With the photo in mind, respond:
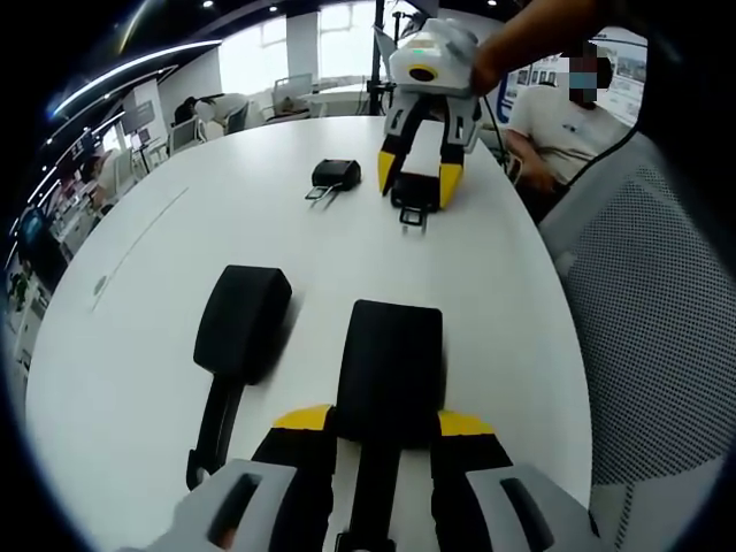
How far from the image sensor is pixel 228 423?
11.2 cm

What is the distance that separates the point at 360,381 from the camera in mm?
105

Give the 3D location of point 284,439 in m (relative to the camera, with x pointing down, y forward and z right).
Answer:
(0.053, 0.074, -0.035)

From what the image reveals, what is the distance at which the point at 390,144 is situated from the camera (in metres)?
0.23

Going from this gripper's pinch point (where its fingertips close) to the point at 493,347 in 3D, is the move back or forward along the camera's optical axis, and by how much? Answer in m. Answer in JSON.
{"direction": "forward", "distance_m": 0.033}

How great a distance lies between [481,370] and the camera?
139 mm

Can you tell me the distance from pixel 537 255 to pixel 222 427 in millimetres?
298

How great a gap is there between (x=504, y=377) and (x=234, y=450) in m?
0.17

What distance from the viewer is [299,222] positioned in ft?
0.76

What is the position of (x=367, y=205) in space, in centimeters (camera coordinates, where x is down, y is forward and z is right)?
(-9.7, 24.8, -1.3)

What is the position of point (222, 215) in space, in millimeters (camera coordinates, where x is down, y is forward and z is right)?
(-101, 249, -198)

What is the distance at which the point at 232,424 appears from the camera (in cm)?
11.3

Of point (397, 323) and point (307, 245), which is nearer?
point (397, 323)

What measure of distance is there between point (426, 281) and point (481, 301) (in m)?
0.04

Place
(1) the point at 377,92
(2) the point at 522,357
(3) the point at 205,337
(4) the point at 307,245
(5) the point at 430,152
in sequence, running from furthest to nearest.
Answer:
(1) the point at 377,92, (5) the point at 430,152, (4) the point at 307,245, (2) the point at 522,357, (3) the point at 205,337

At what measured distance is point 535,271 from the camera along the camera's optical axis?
0.633 ft

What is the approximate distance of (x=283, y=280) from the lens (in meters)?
0.15

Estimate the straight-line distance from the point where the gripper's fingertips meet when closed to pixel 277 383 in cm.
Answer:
6.8

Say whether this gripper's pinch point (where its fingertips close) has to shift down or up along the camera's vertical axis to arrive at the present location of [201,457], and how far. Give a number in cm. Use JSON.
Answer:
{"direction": "down", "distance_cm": 3.7}

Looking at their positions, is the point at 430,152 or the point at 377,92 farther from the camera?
the point at 377,92

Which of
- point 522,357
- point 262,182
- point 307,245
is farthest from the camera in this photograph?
point 262,182

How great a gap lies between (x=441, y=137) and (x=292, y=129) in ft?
1.27

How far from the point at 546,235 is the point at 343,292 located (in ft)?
0.79

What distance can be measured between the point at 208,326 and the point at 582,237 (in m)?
0.35

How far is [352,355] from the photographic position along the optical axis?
11.1 centimetres

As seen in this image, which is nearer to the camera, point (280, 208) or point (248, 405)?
point (248, 405)

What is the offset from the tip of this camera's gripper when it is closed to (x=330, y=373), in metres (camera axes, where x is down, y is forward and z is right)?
(-0.012, 0.023, -0.033)
